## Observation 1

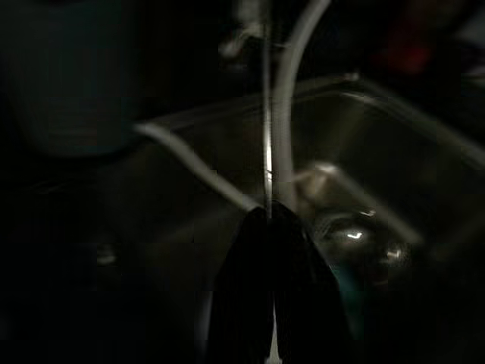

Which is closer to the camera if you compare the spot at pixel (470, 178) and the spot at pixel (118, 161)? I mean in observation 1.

spot at pixel (118, 161)

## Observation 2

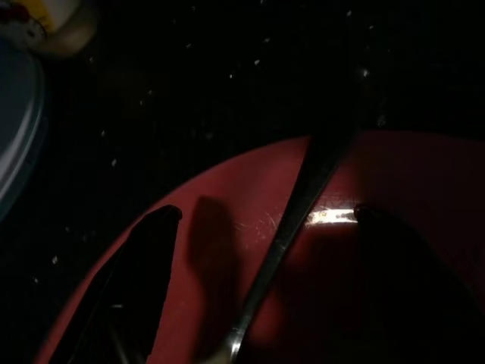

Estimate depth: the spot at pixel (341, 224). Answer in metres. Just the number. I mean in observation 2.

0.11

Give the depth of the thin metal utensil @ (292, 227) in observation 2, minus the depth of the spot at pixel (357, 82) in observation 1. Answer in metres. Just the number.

-0.43

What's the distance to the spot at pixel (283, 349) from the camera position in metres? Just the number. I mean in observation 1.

0.06

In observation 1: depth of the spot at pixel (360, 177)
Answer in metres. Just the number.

0.58

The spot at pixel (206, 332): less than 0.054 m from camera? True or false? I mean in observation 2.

False

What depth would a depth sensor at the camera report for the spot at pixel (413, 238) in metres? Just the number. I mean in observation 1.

0.53

